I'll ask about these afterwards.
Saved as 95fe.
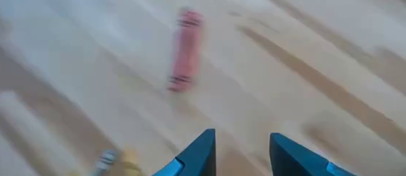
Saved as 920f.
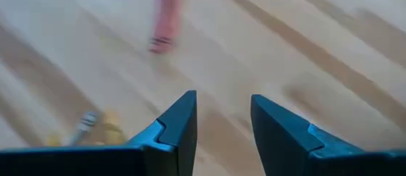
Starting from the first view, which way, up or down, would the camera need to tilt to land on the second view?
down
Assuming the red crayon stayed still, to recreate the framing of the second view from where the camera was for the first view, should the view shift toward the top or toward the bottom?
toward the bottom
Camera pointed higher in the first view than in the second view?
yes
